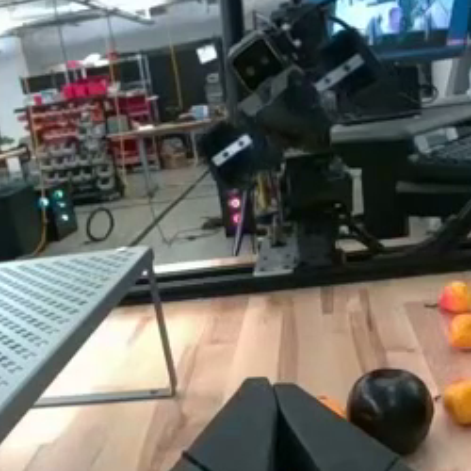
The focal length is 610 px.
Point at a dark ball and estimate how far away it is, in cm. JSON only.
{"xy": [389, 407], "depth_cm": 40.2}
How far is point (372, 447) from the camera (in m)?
0.078
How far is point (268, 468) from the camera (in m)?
0.074
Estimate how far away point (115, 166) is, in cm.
440.3
